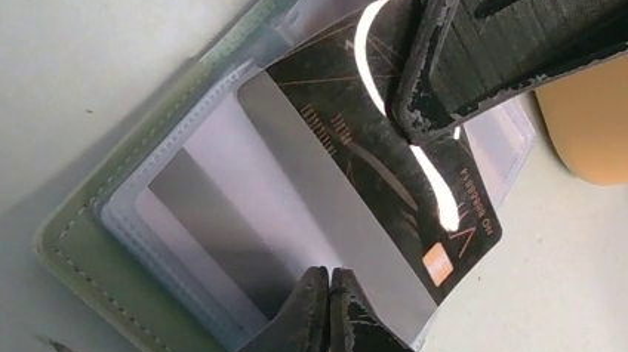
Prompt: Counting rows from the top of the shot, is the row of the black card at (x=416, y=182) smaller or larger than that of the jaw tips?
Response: smaller

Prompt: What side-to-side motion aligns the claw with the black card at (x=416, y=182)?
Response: right: 2.4 cm

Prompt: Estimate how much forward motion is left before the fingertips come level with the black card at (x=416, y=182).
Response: roughly 3.6 cm

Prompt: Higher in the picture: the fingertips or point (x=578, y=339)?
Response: the fingertips

